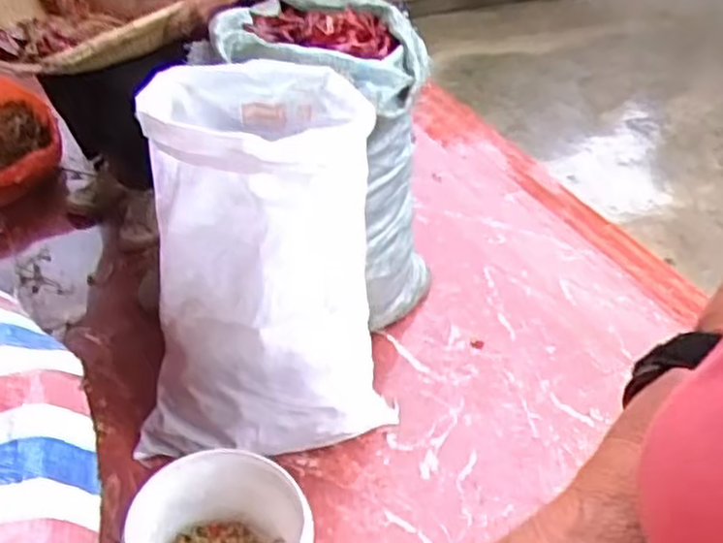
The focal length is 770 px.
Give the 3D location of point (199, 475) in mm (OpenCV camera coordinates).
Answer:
(-236, 297, 1118)

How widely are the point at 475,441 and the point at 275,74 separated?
0.756 m

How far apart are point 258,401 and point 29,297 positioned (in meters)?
0.711

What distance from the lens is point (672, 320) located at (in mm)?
2275

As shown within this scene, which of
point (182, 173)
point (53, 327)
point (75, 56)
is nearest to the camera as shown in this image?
point (182, 173)

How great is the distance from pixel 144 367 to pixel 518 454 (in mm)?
778

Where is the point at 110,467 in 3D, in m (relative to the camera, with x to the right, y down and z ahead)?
(-0.441, 0.345, 1.352)

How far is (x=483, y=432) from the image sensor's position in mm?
1464

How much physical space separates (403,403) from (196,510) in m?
0.490

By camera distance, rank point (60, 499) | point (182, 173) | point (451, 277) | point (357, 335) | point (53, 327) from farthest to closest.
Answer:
point (451, 277) > point (53, 327) > point (357, 335) > point (182, 173) > point (60, 499)

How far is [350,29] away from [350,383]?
627 millimetres

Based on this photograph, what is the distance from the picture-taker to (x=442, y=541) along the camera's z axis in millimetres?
1327

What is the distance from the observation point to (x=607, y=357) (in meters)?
1.672

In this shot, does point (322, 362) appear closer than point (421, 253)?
Yes

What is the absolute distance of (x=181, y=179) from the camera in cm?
108.3

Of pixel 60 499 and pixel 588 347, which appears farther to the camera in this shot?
pixel 588 347

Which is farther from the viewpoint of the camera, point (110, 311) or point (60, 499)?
point (110, 311)

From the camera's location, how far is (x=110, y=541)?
4.084ft

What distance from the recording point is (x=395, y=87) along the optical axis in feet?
4.264

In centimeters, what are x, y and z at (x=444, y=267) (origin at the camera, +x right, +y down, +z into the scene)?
(19.6, -1.0, 181.7)

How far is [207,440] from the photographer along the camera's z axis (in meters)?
1.296

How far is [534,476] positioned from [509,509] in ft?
0.271

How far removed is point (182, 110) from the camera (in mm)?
1239
